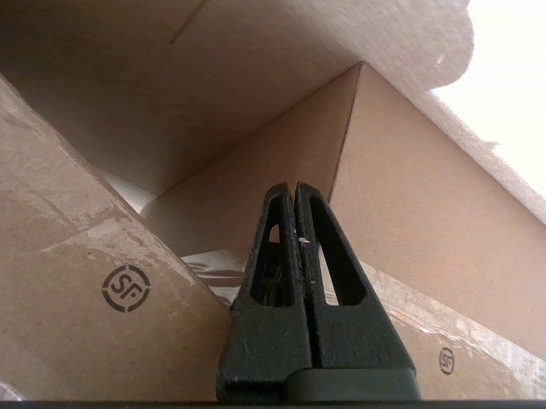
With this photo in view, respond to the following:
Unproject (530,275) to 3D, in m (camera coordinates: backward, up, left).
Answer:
(-0.212, -0.041, -0.148)

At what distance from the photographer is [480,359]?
0.558ft

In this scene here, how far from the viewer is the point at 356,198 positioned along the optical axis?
152 millimetres

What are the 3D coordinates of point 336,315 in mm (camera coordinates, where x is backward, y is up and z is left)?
(-81, -25, -14)

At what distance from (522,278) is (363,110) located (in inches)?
5.34

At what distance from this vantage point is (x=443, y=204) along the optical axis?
18.5cm

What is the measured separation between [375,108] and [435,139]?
0.04 m

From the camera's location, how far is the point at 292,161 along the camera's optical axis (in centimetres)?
18.2

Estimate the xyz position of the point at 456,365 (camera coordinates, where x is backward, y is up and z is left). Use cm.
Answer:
(-16.3, -7.1, -8.1)

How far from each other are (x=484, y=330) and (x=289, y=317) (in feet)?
0.47

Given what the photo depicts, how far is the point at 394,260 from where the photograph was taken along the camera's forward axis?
0.16 m

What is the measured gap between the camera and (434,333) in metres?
0.16

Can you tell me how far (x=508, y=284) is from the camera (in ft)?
0.66

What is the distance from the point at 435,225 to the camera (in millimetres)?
178

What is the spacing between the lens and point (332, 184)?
147 mm

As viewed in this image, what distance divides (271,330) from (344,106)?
12.2cm
